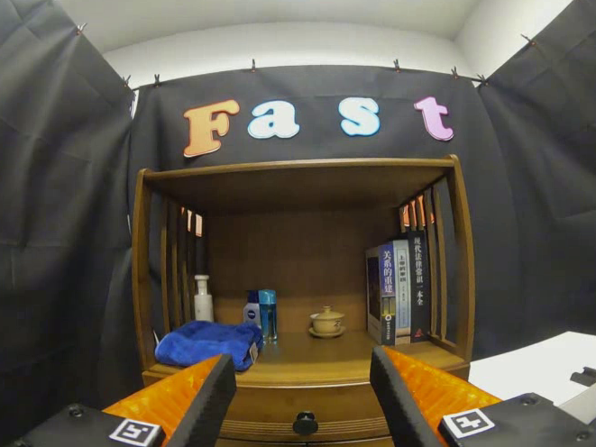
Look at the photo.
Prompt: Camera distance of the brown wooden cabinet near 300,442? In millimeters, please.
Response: 358 millimeters

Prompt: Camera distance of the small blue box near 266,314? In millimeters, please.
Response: 681 millimeters

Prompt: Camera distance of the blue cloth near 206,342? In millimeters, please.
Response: 482 millimeters

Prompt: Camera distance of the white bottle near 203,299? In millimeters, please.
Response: 677 millimeters

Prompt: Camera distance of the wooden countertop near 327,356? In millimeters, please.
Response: 543 millimeters

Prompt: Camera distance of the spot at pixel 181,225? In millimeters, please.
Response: 672 millimeters

